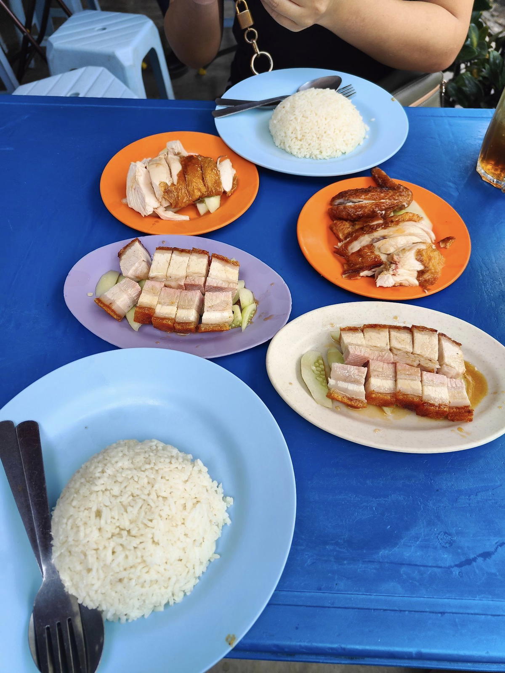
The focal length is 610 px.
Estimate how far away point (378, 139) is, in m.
0.770
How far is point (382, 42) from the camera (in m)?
0.818
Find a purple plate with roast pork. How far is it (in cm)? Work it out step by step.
Position in the image: (178, 296)
Edge pixels: (65, 286), (289, 304)
Size in pixels = √((289 - 65)² + (304 - 286)²) = 225 px
Real size ≈ 21.8 cm
Distance = focal length × real size / size in pixels = 610 × 21.8 / 225 = 59.1 cm
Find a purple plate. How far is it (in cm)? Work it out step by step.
Position in the image: (187, 343)
Edge pixels: (63, 294), (289, 308)
Size in pixels = √((289 - 63)² + (308 - 294)²) = 226 px
Real size ≈ 21.9 cm
Distance = focal length × real size / size in pixels = 610 × 21.9 / 226 = 59.1 cm
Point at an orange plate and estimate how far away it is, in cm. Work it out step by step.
Position in the image: (366, 287)
Edge pixels: (298, 234), (470, 249)
Size in pixels = √((470 - 298)² + (249 - 234)²) = 173 px
Real size ≈ 18.7 cm
Distance = focal length × real size / size in pixels = 610 × 18.7 / 173 = 65.9 cm
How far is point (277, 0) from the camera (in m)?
0.708
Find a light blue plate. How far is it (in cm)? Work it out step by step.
Position in the image: (279, 160)
Edge pixels: (215, 120), (408, 130)
Size in pixels = √((408 - 215)² + (130 - 120)²) = 193 px
Real size ≈ 24.7 cm
Distance = focal length × real size / size in pixels = 610 × 24.7 / 193 = 78.1 cm
